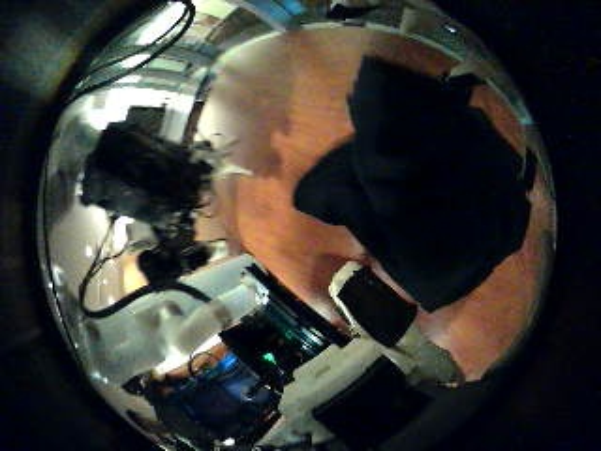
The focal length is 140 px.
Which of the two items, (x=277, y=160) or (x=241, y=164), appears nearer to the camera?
(x=277, y=160)

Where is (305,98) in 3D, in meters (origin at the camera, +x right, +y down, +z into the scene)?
(0.017, -0.221, 0.203)

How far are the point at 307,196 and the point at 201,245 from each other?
16.5 cm

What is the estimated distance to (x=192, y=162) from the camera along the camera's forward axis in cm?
12.7

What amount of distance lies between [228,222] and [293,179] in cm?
24.4

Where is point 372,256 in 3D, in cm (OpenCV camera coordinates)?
(11.4, 5.1, 19.0)

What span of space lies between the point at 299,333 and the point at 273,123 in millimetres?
571

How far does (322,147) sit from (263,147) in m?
0.129

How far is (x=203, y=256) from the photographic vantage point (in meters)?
0.171

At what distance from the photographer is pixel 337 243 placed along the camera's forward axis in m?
0.220

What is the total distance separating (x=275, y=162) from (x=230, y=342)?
1.808ft

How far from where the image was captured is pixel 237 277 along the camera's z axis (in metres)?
1.052

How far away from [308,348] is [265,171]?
541 mm

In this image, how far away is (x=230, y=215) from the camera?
36.8 cm

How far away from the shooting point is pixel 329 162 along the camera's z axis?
187 millimetres

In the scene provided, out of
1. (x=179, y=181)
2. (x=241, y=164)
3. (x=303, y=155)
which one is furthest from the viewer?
(x=241, y=164)

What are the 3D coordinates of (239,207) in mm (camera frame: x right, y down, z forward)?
(-141, -36, 339)

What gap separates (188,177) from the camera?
13.0 centimetres

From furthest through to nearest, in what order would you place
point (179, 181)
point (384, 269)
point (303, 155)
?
point (303, 155), point (384, 269), point (179, 181)

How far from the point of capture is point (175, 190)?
121 mm

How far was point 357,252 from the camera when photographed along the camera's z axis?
0.667ft

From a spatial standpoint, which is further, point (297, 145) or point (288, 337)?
point (288, 337)
